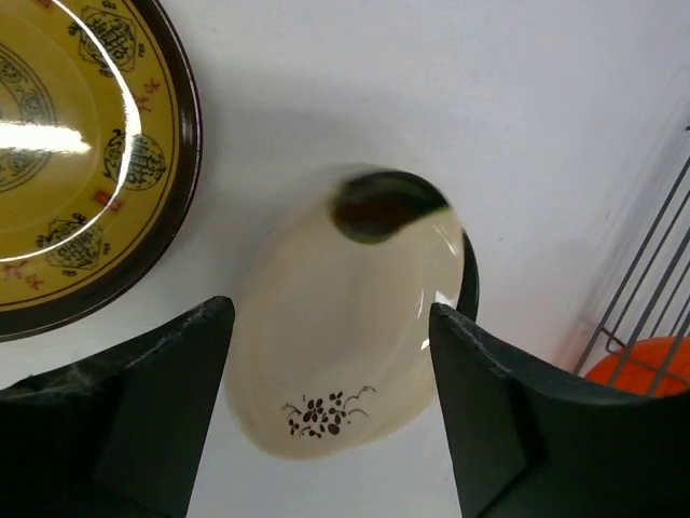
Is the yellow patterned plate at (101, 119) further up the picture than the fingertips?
Yes.
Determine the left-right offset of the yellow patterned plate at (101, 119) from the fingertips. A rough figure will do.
Left 3 inches.
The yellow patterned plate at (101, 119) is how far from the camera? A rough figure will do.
6 inches.
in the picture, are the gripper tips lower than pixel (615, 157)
Yes.
